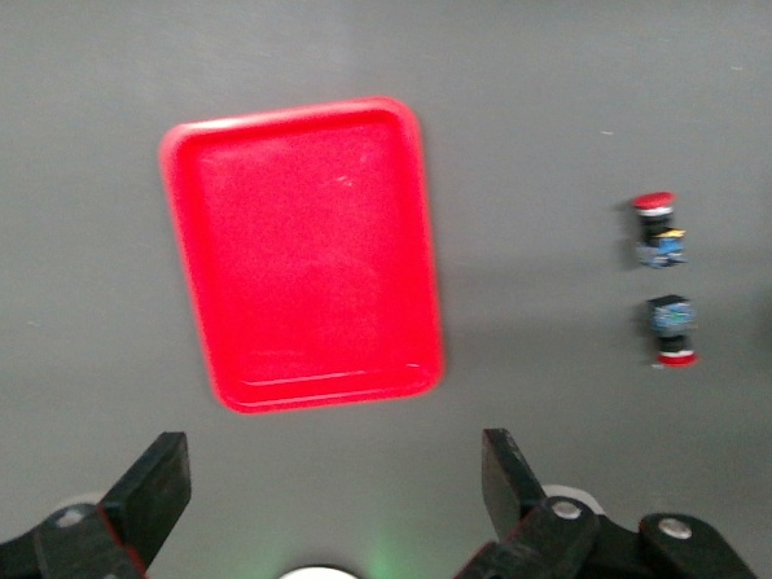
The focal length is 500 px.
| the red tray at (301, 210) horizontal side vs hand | left |
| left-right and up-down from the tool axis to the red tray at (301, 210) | left by 6.6 cm / up by 9.7 cm |
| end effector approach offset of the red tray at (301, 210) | 40.5 cm |
